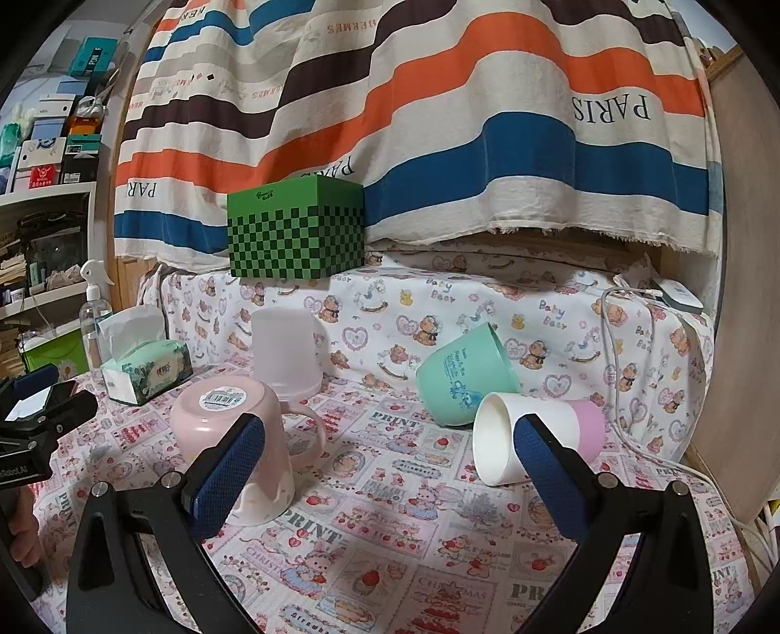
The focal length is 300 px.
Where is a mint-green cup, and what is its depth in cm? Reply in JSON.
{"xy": [472, 366], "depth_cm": 26.6}
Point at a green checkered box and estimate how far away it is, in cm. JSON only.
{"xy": [293, 227], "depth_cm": 35.6}
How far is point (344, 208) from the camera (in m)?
0.40
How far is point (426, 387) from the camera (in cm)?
29.0
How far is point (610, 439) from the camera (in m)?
0.26
